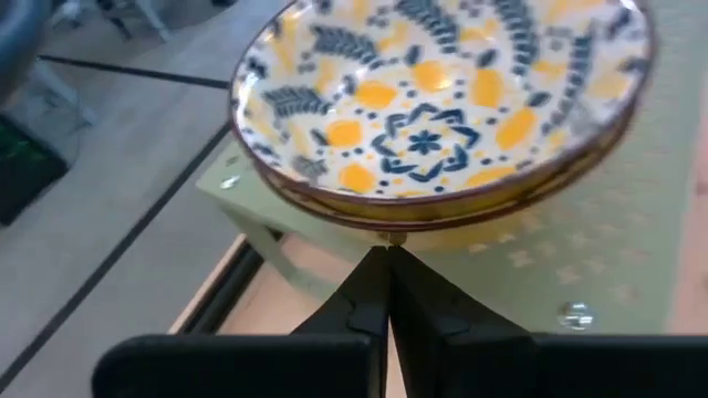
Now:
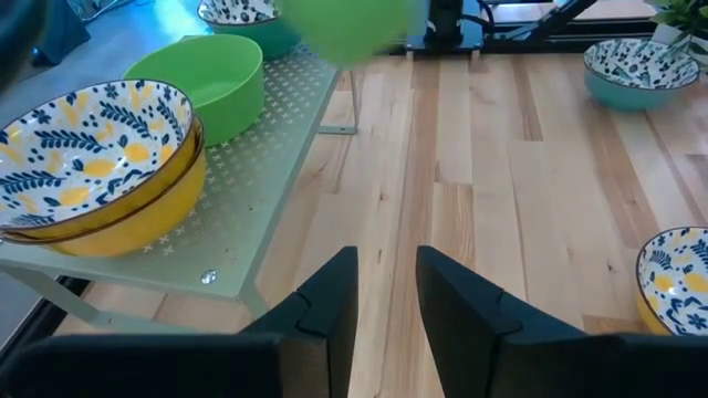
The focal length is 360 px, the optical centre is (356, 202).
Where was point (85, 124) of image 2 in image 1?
[371, 21]
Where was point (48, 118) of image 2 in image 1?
[327, 6]
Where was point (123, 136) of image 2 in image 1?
[416, 46]
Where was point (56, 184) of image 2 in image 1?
[323, 110]
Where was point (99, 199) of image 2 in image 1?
[374, 143]
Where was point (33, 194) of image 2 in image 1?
[300, 122]
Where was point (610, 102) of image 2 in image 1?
out of view
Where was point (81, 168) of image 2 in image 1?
[351, 91]
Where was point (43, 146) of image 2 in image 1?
[316, 50]
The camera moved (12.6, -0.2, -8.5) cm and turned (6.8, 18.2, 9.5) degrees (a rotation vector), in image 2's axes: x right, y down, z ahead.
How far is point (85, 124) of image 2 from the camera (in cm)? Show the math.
Match in image 1: (371, 21)
Lens distortion: small
Without the rotation = (371, 21) rotated by (-6.8, -18.2, -9.5) degrees = (229, 74)
Shift in x = 229 - 85 = 144 px
Pixels from centre = 229 - 356 = -127 px
Depth = (focal length * move right - pixels from centre * move ahead) / shift = (360 * 12.6 - (-127) * (-8.5)) / 144 = (4536 - 1079.5) / 144 = 3456.5 / 144 = 24.0 cm
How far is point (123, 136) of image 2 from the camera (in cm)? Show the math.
Match in image 1: (416, 46)
Lens distortion: small
Without the rotation = (416, 46) rotated by (-6.8, -18.2, -9.5) degrees = (279, 95)
Shift in x = 279 - 123 = 156 px
Pixels from centre = 279 - 356 = -77 px
Depth = (focal length * move right - pixels from centre * move ahead) / shift = (360 * 12.6 - (-77) * (-8.5)) / 156 = (4536 - 654.5) / 156 = 3881.5 / 156 = 24.9 cm
